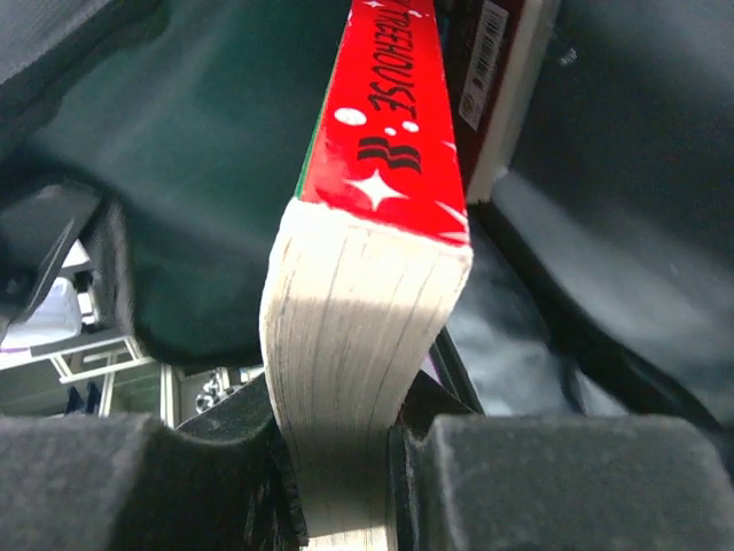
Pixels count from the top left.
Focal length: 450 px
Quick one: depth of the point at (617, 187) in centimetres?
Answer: Approx. 17.9 cm
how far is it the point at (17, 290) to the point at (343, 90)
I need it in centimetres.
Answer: Approx. 16.2 cm
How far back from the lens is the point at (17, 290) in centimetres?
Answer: Approx. 17.0 cm
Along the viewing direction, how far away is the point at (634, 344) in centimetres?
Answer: Approx. 20.4 cm
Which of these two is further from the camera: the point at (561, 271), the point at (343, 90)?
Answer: The point at (561, 271)
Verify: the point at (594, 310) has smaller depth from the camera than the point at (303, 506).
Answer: No
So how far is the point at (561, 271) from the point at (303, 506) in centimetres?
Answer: Approx. 18.3 cm
